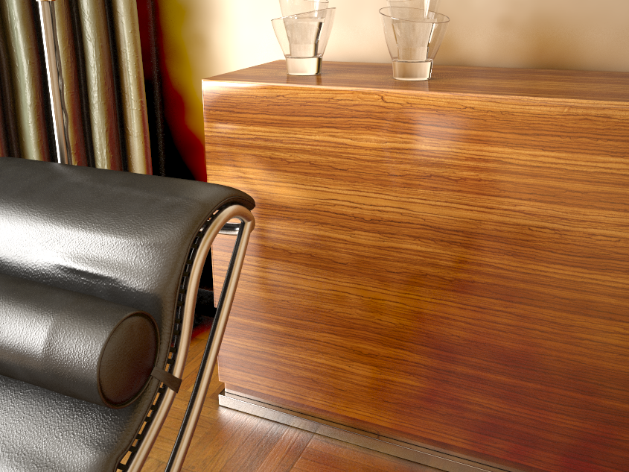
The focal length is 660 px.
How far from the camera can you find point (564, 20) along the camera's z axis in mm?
1558

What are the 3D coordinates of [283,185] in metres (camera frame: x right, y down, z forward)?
(-0.07, -0.12, 1.51)

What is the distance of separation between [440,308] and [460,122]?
16.3 inches

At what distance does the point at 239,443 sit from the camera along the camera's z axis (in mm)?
1706

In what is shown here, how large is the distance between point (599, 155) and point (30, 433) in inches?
41.5

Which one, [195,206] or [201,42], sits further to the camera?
[201,42]

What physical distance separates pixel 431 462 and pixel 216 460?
1.70 feet

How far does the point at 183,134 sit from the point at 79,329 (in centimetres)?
134

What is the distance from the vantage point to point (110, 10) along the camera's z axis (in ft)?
5.94

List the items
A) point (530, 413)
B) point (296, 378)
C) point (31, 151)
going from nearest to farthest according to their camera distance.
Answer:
point (530, 413) < point (296, 378) < point (31, 151)

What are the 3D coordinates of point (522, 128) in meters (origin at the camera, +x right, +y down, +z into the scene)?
(0.40, -0.21, 1.26)

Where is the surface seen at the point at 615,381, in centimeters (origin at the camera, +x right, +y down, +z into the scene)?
(60, 29, 136)

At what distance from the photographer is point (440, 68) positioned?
1.62 m

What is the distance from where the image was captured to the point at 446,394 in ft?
5.02

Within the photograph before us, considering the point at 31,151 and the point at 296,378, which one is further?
the point at 31,151

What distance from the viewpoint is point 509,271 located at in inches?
54.0

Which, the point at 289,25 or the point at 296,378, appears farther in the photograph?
the point at 296,378

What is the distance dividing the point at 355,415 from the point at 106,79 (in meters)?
1.12

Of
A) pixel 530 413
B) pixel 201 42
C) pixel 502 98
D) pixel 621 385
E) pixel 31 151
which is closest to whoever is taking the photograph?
pixel 502 98

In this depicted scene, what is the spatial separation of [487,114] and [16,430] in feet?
3.19

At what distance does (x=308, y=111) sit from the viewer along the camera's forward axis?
4.67 feet

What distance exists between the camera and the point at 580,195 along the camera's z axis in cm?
126

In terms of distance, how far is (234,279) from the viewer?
1091 millimetres
